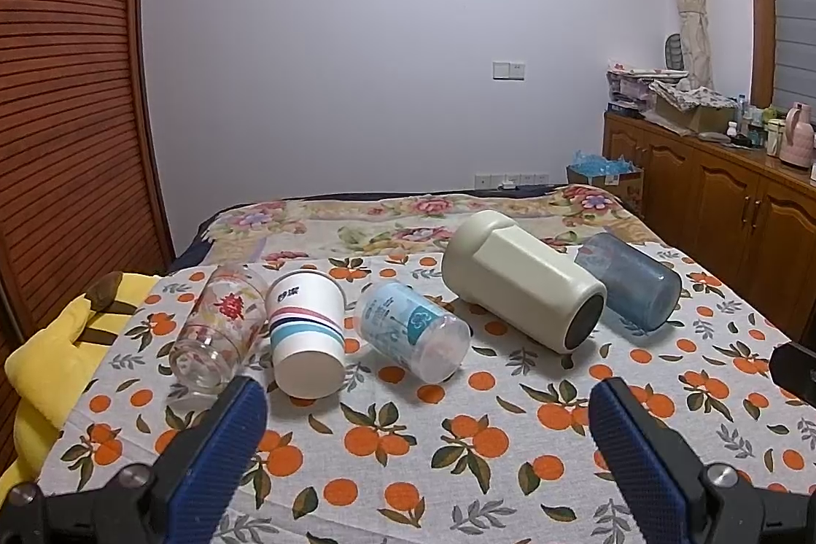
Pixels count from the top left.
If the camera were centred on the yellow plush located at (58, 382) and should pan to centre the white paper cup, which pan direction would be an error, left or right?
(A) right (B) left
B
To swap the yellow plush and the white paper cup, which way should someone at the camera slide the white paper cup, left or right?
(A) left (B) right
A
